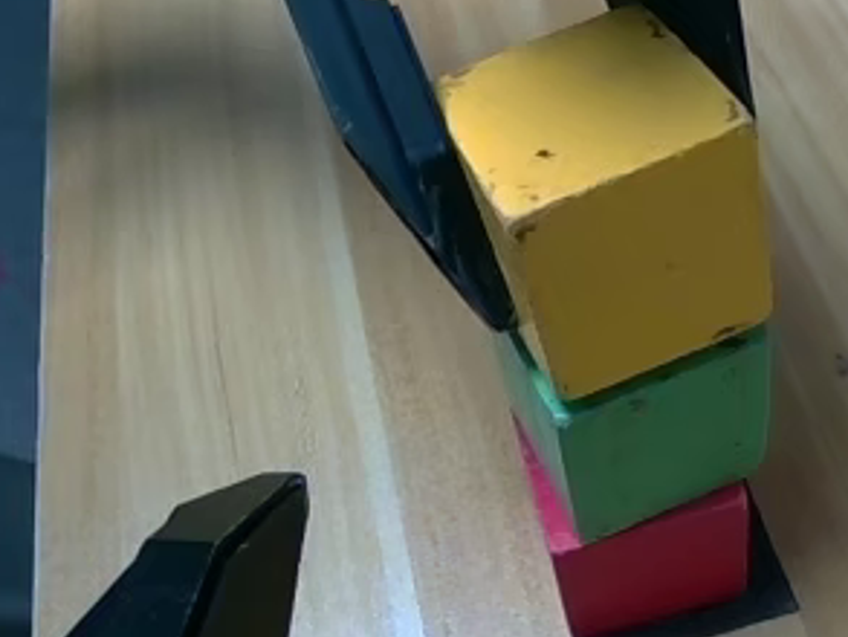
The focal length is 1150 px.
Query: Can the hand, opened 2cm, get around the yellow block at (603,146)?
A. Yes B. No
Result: B
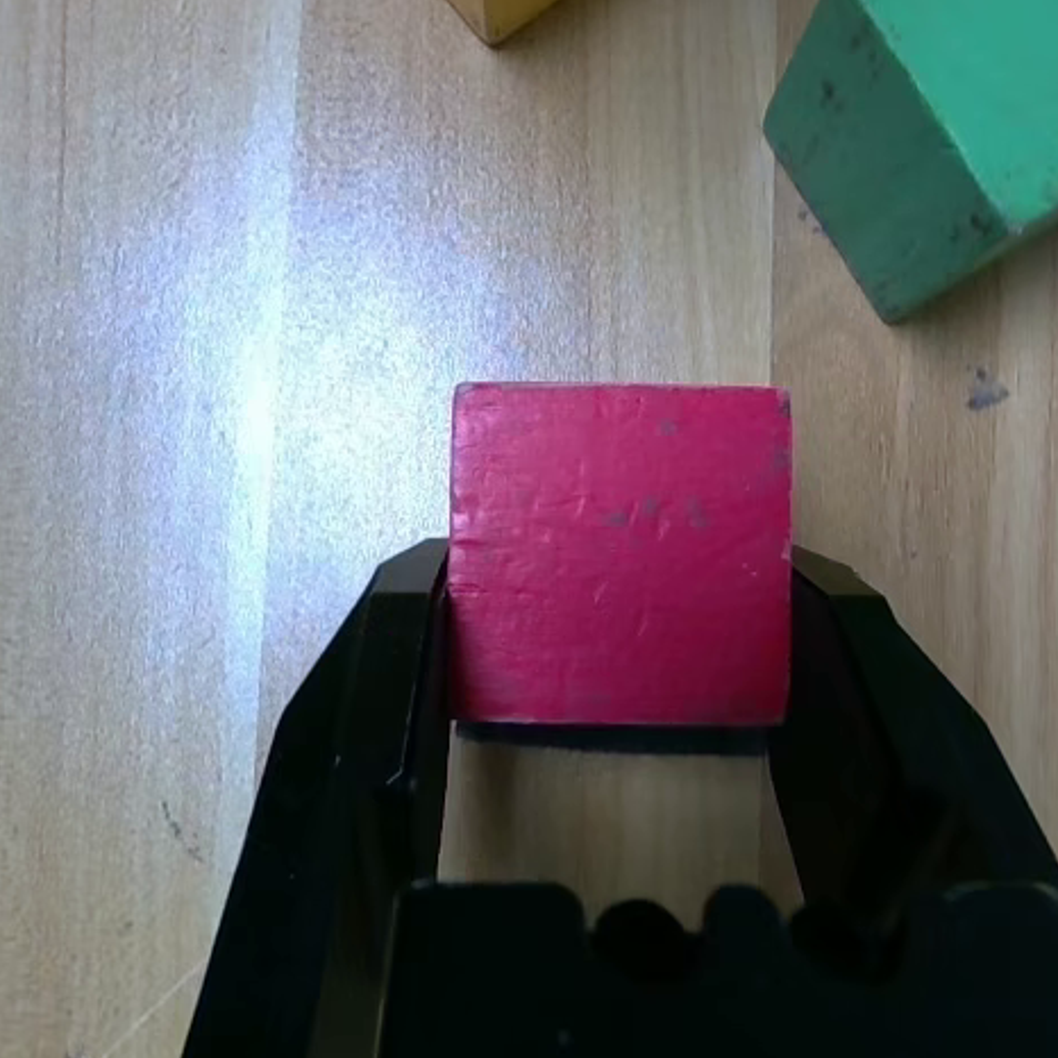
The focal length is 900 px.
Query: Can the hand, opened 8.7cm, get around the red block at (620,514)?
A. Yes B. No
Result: A
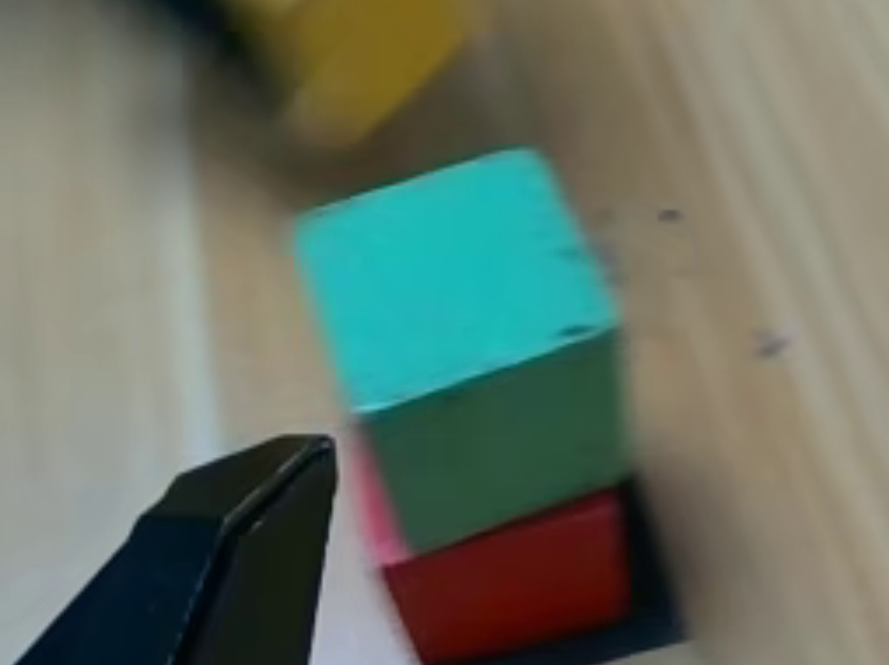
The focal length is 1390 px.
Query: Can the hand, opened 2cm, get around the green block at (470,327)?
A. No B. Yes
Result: A
